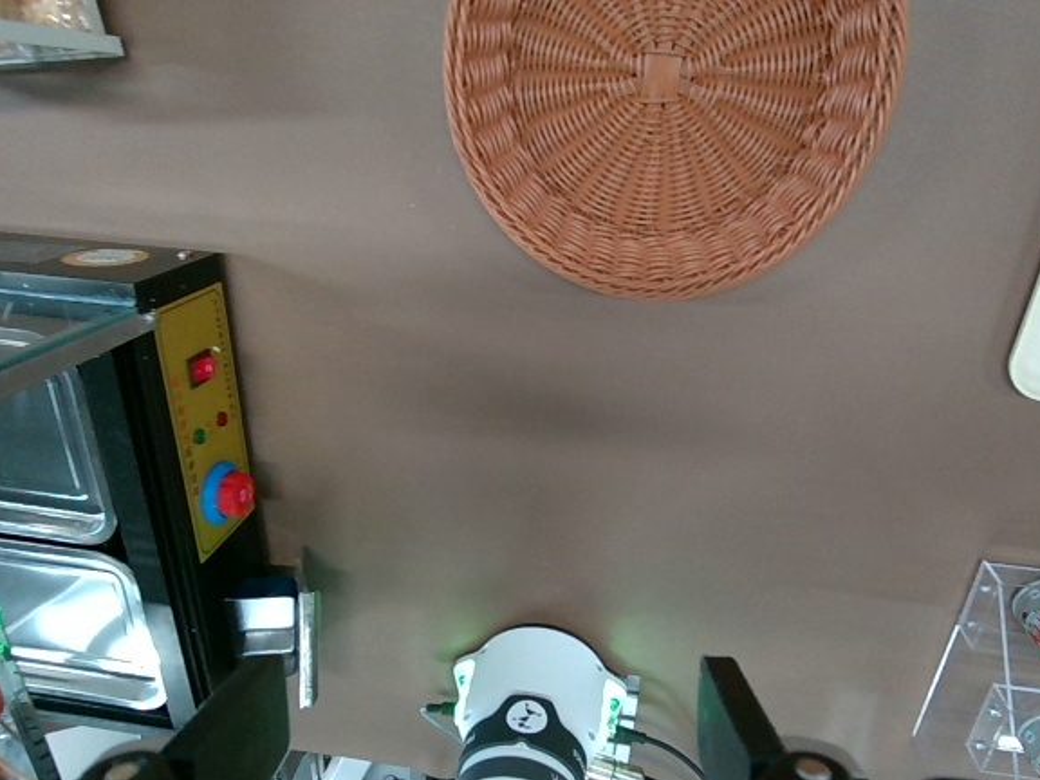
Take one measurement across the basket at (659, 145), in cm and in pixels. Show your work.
Actual size ~ 27.9 cm
Opposite edges: (457, 148), (874, 148)
Apparent size = 874 - 457 = 417 px
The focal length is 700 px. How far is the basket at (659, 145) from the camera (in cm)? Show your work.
Distance from the camera = focal length * actual size / apparent size = 700 * 27.9 / 417 = 46.8 cm
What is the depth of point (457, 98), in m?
0.48
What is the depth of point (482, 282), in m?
0.58
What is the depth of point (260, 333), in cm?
62.8
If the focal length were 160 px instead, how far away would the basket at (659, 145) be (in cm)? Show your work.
Distance from the camera = focal length * actual size / apparent size = 160 * 27.9 / 417 = 10.7 cm
